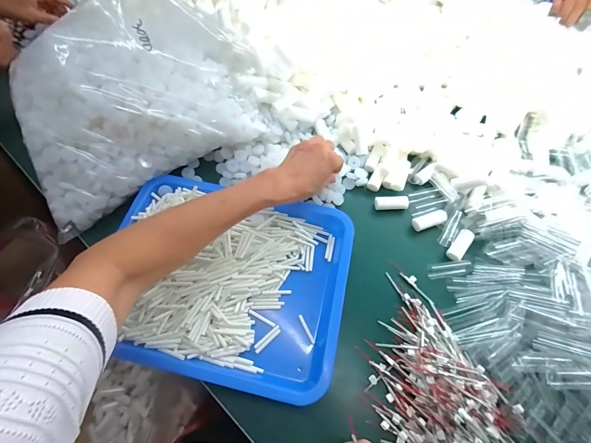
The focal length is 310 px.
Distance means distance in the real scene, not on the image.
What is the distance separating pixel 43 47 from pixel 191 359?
45.5 cm

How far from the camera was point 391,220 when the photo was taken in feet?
1.665

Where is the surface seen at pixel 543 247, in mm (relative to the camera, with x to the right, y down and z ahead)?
(341, 36, 426)

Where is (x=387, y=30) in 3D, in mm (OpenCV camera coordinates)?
(197, -410, 665)

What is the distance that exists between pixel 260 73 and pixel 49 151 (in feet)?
1.085

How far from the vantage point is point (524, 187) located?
482 mm

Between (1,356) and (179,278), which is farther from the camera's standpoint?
(179,278)

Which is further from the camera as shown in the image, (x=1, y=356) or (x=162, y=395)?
(x=162, y=395)

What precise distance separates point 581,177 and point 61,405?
69.4 cm

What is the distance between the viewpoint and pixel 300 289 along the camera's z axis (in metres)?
0.439

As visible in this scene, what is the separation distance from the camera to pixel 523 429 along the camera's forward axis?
35.0 centimetres

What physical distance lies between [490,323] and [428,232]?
149mm

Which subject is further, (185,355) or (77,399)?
(185,355)

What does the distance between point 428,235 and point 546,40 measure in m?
0.491

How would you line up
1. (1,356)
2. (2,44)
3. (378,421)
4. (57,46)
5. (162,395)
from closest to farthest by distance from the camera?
(1,356), (378,421), (57,46), (2,44), (162,395)

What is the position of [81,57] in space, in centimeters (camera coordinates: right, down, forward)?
(-29.4, -22.5, 42.7)

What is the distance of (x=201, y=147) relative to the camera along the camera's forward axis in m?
0.498

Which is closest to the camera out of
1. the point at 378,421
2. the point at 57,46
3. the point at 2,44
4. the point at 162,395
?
the point at 378,421

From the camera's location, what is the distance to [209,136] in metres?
0.487

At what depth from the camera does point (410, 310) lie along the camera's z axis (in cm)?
42.4

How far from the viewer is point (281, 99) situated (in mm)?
524

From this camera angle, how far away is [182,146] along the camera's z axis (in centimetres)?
48.6

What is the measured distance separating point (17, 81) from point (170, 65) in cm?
21.2
